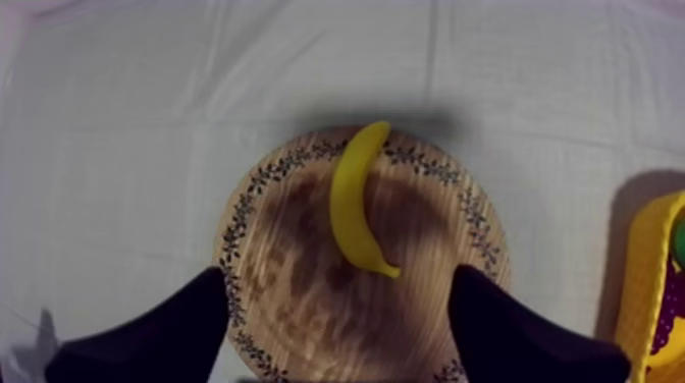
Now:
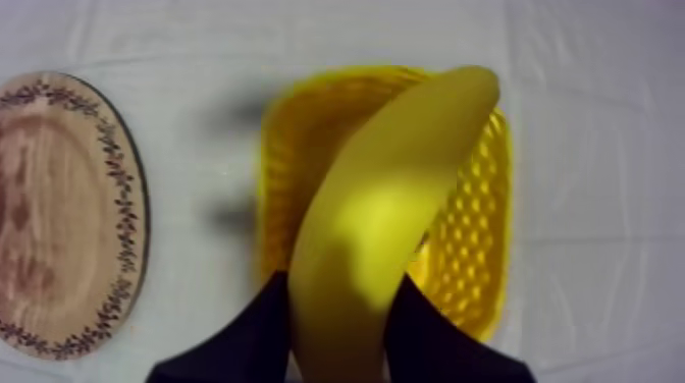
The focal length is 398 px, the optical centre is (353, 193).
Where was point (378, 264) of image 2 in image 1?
out of view
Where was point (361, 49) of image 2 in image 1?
[667, 145]
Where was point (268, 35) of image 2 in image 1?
[605, 125]
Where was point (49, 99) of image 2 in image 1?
[391, 158]
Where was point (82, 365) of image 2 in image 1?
out of view
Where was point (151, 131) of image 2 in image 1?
[510, 205]
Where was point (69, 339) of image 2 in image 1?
out of view
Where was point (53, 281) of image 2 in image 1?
[376, 343]
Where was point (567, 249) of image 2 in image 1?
out of view
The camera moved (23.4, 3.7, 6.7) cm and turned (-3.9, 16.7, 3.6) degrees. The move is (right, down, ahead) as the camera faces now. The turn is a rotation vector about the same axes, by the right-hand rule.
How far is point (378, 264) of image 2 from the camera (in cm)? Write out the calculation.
Match in image 1: out of view, so can't triangulate
Depth: about 9.6 cm
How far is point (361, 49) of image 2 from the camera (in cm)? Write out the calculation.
Match in image 1: (667, 145)
Lens distortion: too large to triangulate
Depth: about 36.3 cm
